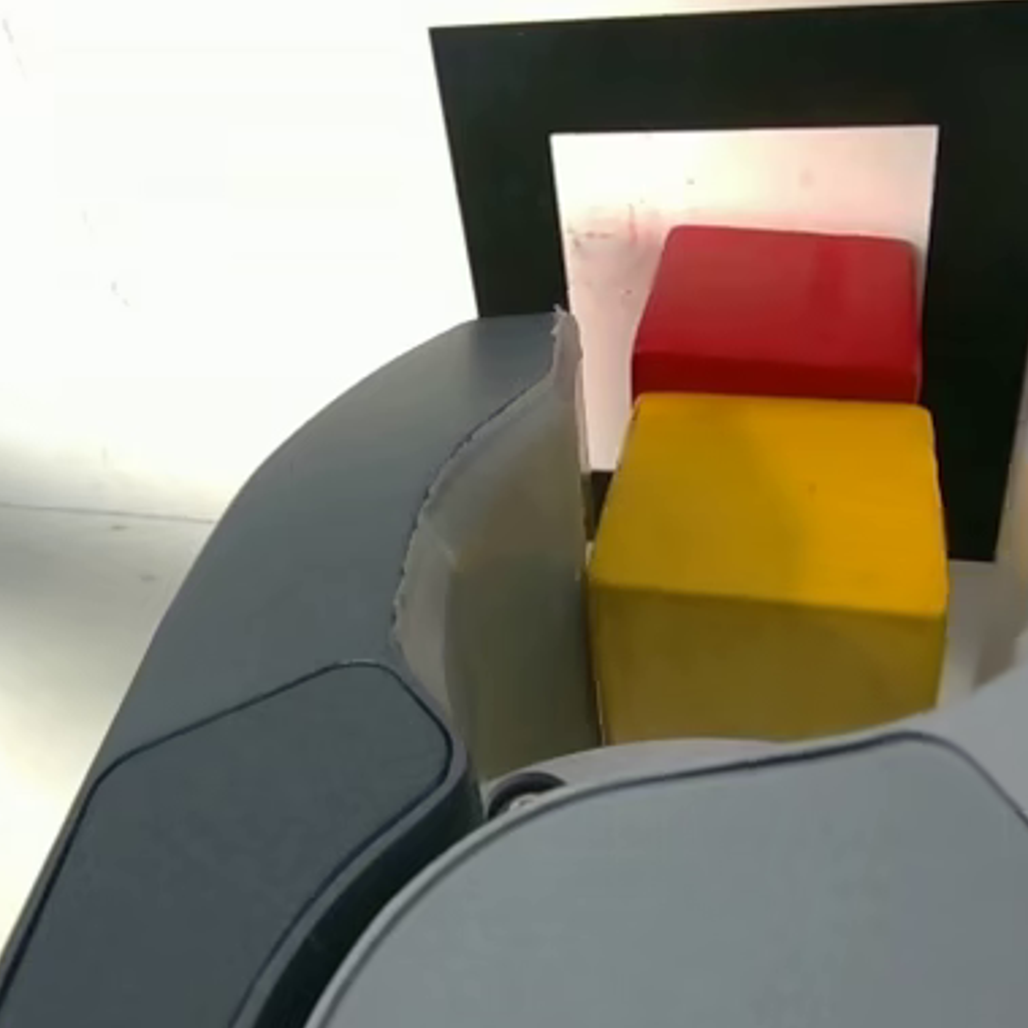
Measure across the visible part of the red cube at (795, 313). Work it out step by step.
Real span ≈ 4.0 cm
Endpoints: (644, 311), (918, 316)
Span in the image = √((918 - 644)² + (316 - 311)²) = 274 px
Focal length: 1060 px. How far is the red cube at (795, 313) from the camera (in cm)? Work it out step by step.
Distance from the camera = focal length × real span / span in the image = 1060 × 4.0 / 274 = 15.5 cm
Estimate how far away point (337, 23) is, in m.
0.173
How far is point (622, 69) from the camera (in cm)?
16.7
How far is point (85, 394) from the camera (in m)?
0.236
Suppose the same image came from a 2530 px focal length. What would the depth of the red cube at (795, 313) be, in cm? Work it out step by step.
Distance from the camera = focal length × real span / span in the image = 2530 × 4.0 / 274 = 36.9 cm
